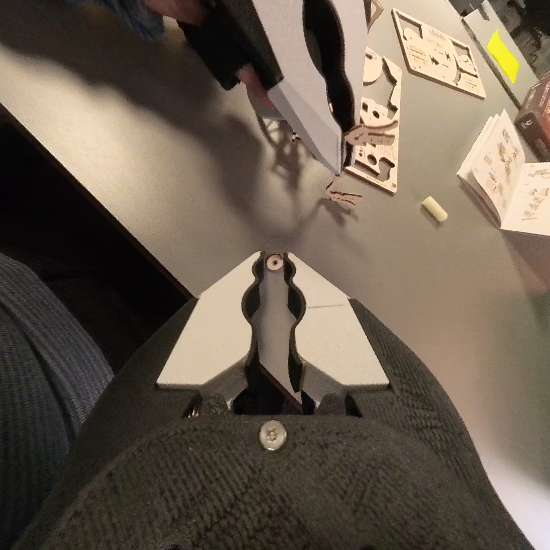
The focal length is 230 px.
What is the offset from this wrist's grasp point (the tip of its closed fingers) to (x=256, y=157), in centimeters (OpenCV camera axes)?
(-1.3, -7.3, 1.7)

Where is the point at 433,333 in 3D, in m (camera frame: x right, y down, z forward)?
(0.140, 0.051, 0.204)

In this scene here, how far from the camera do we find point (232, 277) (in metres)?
0.11

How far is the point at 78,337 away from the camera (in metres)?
0.14

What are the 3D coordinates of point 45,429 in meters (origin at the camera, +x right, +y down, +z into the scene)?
(-0.098, 0.066, 0.099)

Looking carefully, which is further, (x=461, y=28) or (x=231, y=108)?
(x=461, y=28)

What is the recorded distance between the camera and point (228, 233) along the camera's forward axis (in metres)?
0.15

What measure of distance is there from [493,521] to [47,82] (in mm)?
239

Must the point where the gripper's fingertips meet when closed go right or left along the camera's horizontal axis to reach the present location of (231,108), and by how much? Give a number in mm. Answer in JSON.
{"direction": "left", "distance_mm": 32}

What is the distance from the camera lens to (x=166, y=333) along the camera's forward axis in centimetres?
8.0

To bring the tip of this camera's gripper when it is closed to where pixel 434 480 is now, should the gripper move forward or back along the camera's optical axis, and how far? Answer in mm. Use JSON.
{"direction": "back", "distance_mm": 110}

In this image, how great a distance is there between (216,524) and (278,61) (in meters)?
0.15

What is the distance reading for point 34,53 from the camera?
5.03 inches

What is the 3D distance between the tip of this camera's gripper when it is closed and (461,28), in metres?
0.51

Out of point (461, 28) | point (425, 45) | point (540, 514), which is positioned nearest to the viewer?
point (540, 514)

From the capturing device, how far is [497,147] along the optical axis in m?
0.29

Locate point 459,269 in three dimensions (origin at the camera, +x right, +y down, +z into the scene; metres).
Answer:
(0.189, -0.006, 0.236)

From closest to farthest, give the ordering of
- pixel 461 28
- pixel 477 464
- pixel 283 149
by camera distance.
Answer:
pixel 477 464 < pixel 283 149 < pixel 461 28

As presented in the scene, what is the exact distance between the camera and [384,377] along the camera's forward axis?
0.07m

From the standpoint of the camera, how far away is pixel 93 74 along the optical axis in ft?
0.45

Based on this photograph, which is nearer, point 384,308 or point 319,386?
point 319,386

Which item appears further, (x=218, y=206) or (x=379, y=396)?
(x=218, y=206)

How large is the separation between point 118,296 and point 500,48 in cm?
70.5

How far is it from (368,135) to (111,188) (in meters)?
0.15

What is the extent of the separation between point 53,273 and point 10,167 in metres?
0.10

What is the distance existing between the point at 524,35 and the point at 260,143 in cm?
322.2

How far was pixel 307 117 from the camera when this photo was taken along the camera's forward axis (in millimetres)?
121
